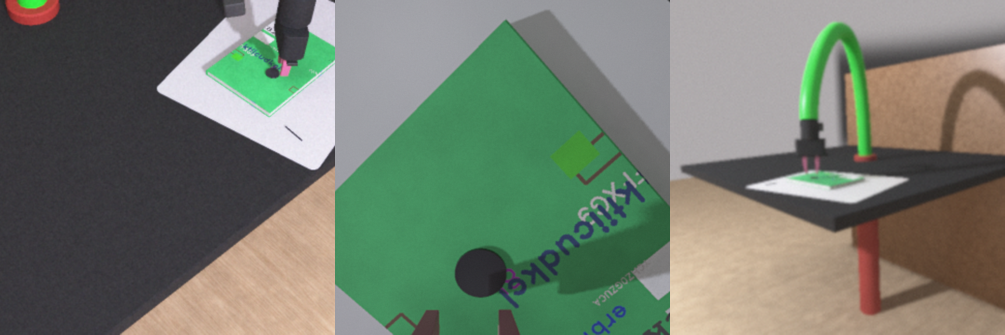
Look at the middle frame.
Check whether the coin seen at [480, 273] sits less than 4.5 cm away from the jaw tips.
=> yes
